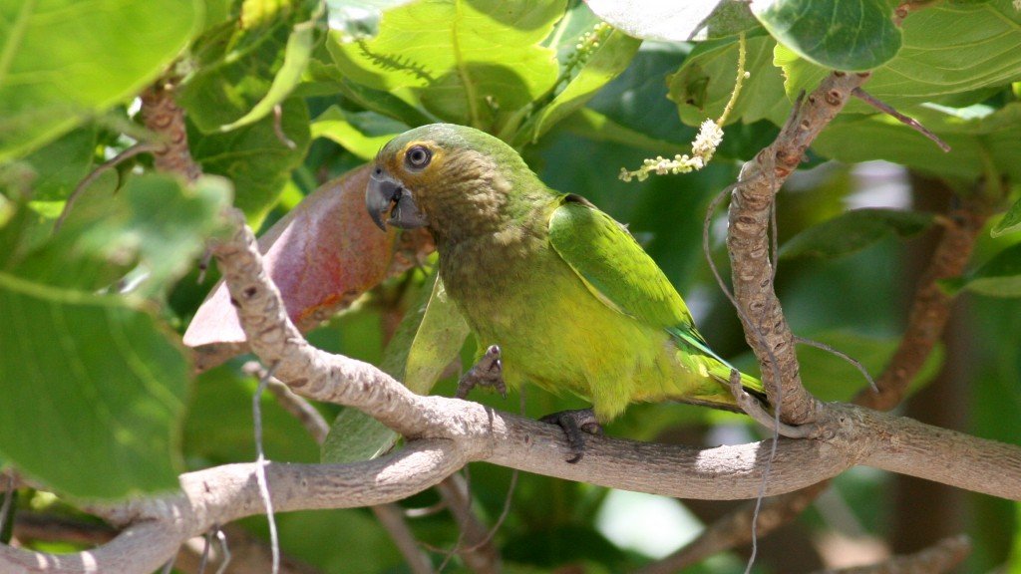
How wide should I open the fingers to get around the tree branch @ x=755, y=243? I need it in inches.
Probably around 0.7 in.
